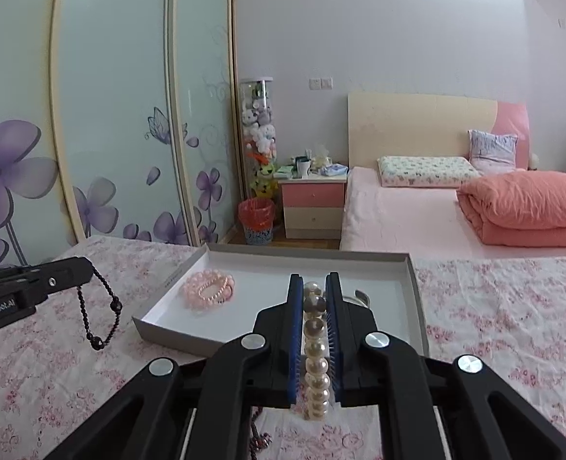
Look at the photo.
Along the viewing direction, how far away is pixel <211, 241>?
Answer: 6.6 feet.
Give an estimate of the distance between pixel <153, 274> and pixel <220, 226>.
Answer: 5.5 feet.
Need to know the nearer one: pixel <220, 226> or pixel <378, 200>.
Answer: Pixel <378, 200>.
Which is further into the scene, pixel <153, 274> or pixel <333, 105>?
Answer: Pixel <333, 105>.
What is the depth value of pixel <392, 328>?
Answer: 1.0 feet.
